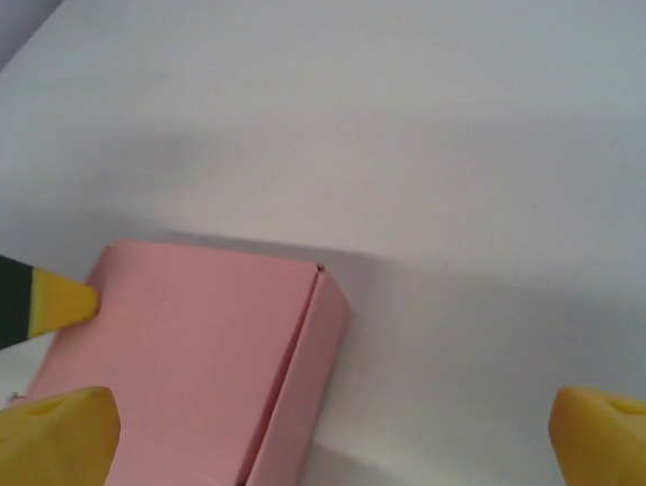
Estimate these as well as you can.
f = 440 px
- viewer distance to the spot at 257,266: 8 in.
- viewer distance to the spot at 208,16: 18 in.
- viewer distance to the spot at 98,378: 9 in.
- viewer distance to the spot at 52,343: 10 in.
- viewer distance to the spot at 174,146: 15 in.
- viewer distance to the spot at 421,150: 11 in.
